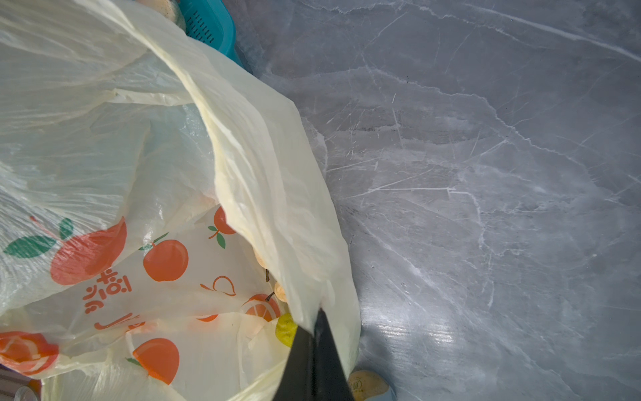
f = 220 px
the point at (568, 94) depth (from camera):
0.25 meters.
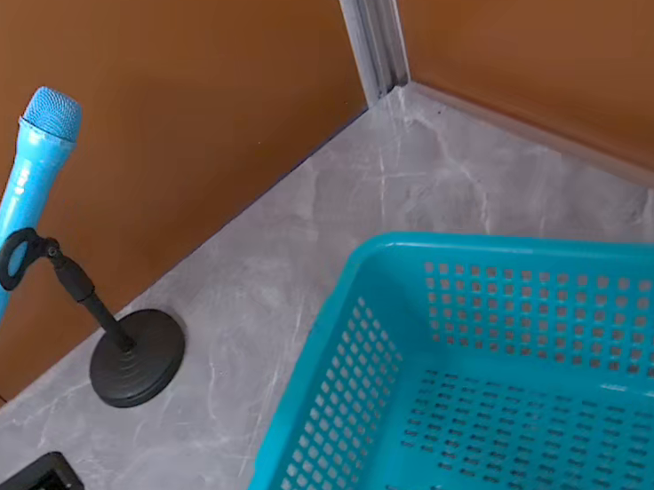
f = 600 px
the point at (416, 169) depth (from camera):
0.70 meters.
